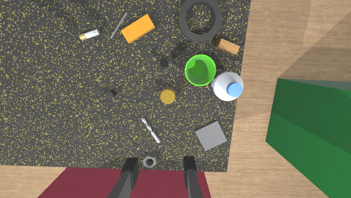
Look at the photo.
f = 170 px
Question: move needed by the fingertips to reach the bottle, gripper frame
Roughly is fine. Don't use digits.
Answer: Right by thirteen centimetres / up by five centimetres / forward by twenty-one centimetres

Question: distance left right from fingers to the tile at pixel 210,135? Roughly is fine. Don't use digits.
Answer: Right by thirteen centimetres

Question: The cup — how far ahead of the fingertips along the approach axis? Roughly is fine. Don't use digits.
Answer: Thirty-three centimetres

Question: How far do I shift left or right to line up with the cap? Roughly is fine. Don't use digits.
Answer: Left by sixteen centimetres

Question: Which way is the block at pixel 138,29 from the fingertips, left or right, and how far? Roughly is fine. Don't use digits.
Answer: Left by eight centimetres

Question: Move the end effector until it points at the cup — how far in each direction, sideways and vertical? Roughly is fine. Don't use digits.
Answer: Right by nine centimetres / up by eight centimetres

